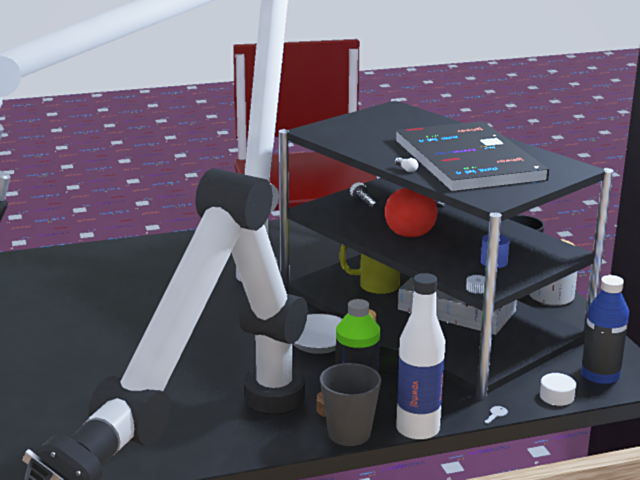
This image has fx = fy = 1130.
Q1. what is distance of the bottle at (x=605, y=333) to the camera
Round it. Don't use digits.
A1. Five feet

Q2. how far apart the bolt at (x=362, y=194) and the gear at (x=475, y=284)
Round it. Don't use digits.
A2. One foot

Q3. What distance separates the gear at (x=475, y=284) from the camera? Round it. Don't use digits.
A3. Five feet

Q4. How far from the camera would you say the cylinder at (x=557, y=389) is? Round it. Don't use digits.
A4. Five feet

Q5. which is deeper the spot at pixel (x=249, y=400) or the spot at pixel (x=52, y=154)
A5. The spot at pixel (x=52, y=154)

